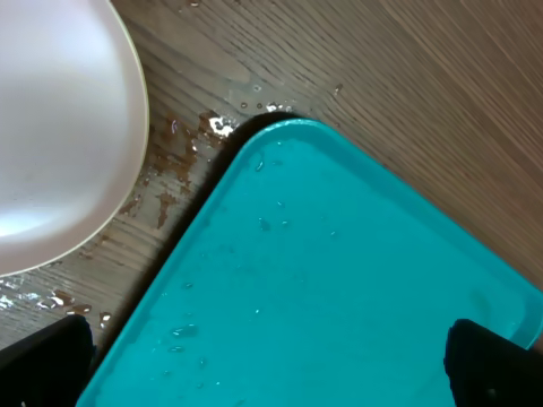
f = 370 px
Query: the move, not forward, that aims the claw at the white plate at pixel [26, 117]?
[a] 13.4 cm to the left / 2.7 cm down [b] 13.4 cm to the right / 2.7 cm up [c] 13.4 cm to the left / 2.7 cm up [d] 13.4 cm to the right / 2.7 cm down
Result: c
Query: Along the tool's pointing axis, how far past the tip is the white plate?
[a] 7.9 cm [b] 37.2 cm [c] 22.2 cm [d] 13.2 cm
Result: d
